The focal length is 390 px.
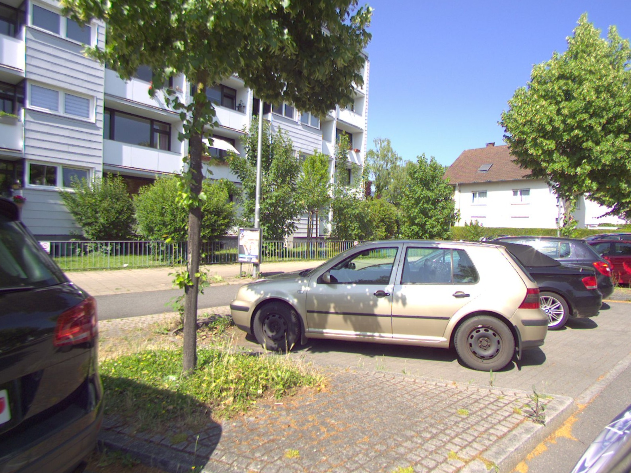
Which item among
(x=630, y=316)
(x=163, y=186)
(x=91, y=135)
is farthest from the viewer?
(x=91, y=135)

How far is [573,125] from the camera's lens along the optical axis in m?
10.3

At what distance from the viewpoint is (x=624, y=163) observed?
34.1 feet

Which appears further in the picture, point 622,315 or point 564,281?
point 622,315

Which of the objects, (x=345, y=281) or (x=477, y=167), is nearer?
(x=345, y=281)

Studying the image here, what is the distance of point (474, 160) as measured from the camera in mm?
48329

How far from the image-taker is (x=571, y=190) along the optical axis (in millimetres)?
10891

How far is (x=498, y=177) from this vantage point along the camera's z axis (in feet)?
139

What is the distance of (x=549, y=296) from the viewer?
663 cm

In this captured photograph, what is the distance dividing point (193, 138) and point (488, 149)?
51753 millimetres

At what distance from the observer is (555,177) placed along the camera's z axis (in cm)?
1108

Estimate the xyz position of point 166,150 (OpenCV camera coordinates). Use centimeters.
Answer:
(-664, -367, 1729)

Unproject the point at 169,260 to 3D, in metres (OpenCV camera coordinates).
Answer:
(-4.64, 0.73, 12.36)

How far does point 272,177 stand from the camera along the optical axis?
1548 centimetres

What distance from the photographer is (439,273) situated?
534cm

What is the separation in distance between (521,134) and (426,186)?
16.7m

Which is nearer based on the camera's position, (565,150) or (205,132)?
(205,132)

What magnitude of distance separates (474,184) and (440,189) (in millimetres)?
20640

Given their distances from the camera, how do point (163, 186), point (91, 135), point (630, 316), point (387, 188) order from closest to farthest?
point (630, 316), point (163, 186), point (91, 135), point (387, 188)

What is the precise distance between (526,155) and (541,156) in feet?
7.44

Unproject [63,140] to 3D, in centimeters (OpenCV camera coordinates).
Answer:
(-914, -334, 1395)

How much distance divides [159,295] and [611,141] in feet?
36.5

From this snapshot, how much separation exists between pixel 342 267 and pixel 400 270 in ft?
5.27
